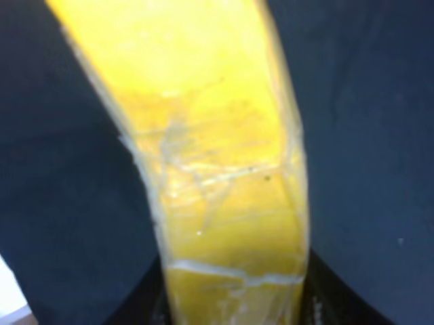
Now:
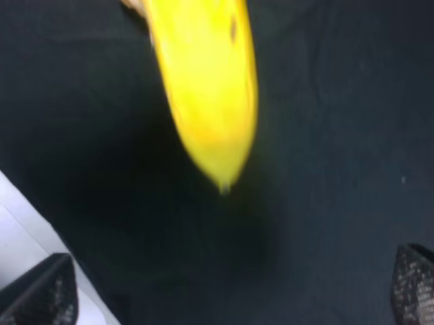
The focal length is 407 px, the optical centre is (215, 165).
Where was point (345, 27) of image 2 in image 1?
[395, 53]
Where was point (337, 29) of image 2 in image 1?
[384, 53]
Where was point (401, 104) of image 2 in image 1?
[427, 163]
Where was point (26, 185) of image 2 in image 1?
out of view
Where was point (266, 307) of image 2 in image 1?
out of view
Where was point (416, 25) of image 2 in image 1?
out of view
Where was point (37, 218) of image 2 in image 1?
out of view
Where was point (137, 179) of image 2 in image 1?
[83, 184]
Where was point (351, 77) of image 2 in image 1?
[381, 118]
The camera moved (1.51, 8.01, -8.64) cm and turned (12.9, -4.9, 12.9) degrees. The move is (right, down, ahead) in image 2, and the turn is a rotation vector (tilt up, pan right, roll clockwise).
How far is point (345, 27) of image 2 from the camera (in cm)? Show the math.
Same point in image 1: (395, 53)
Lens distortion: small
With the camera's turn undone = (395, 53) rotated by (-12.9, 4.9, -12.9) degrees = (409, 104)
Disparity in y = 104 - 27 = 77 px
Pixels from centre = 104 - 165 = -61 px
Depth = (focal length * move down - pixels from centre * move ahead) / disparity = (407 * 8.01 - (-61) * (-8.64)) / 77 = (3260.07 - 527.04) / 77 = 2733.03 / 77 = 35.5 cm
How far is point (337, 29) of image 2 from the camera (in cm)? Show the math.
Same point in image 1: (384, 53)
Lens distortion: small
With the camera's turn undone = (384, 53) rotated by (-12.9, 4.9, -12.9) degrees = (398, 106)
Disparity in y = 106 - 29 = 77 px
Pixels from centre = 106 - 165 = -59 px
Depth = (focal length * move down - pixels from centre * move ahead) / disparity = (407 * 8.01 - (-59) * (-8.64)) / 77 = (3260.07 - 509.76) / 77 = 2750.31 / 77 = 35.7 cm
